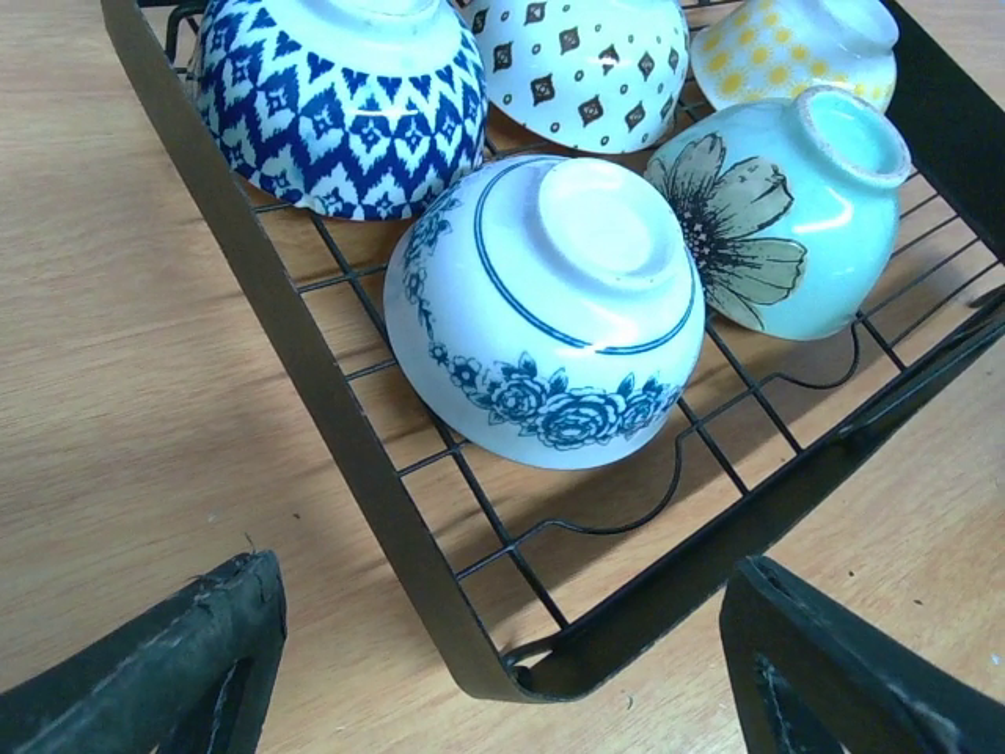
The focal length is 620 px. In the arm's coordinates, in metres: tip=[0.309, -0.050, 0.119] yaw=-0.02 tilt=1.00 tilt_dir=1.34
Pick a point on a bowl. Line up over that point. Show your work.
Bowl: pixel (545, 305)
Where the gripper would land: (390, 652)
Error right in the picture ≈ 0.023 m
Error up in the picture ≈ 0.084 m
Picture right, in the arm's axes = (cos(yaw), sin(yaw)) = (cos(-0.02), sin(-0.02)) = (1.000, -0.020)
Picture up, in the arm's axes = (-sin(yaw), cos(yaw)) = (0.020, 1.000)
Move = error right × picture right + error up × picture up = 0.023 × (1.000, -0.020) + 0.084 × (0.020, 1.000) = (0.025, 0.084) m
New position = tip + move = (0.309, -0.050) + (0.025, 0.084) = (0.334, 0.034) m
Distance to move = √(0.025² + 0.084²) = 0.088 m
Lined up before moving (within 0.02 m)? 0.088 ≥ 0.02, so no
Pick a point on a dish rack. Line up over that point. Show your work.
Dish rack: pixel (514, 640)
Where the gripper would land: (390, 652)
Error right in the picture ≈ 0.041 m
Error up in the picture ≈ 0.006 m
Picture right, in the arm's axes = (cos(yaw), sin(yaw)) = (cos(-0.02), sin(-0.02)) = (1.000, -0.020)
Picture up, in the arm's axes = (-sin(yaw), cos(yaw)) = (0.020, 1.000)
Move = error right × picture right + error up × picture up = 0.041 × (1.000, -0.020) + 0.006 × (0.020, 1.000) = (0.041, 0.005) m
New position = tip + move = (0.309, -0.050) + (0.041, 0.005) = (0.350, -0.045) m
Distance to move = √(0.041² + 0.005²) = 0.041 m
Lined up before moving (within 0.02 m)? 0.041 ≥ 0.02, so no
